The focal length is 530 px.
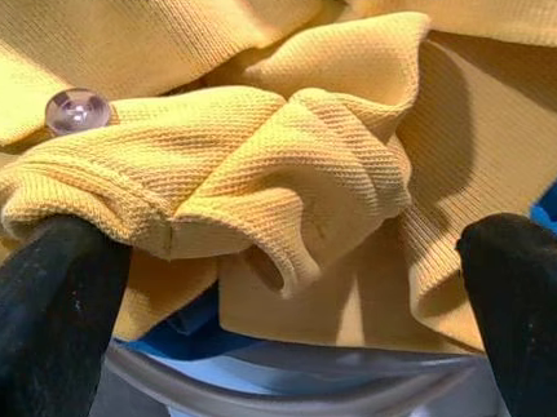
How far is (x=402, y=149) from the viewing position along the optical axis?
0.116 m

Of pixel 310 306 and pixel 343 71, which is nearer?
pixel 343 71

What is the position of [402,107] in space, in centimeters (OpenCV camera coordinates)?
(2.3, -1.9, 9.8)

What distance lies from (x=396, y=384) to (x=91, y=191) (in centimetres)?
19.3

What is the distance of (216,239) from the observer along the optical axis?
0.086 metres

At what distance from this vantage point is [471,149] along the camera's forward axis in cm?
11.6

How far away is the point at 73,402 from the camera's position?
0.072 meters

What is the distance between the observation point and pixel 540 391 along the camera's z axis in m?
0.077

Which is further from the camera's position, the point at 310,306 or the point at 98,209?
the point at 310,306

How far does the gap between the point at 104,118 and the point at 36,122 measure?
24 millimetres

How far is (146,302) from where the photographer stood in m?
0.109

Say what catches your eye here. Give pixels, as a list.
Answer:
- small clear button (79,111)

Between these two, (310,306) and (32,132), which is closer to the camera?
(32,132)

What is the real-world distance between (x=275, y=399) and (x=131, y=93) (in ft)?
0.539

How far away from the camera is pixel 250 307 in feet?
0.444

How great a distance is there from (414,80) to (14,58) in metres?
0.082

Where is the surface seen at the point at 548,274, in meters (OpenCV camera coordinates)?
(0.039, 0.010, 0.076)

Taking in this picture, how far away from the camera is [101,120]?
0.286ft
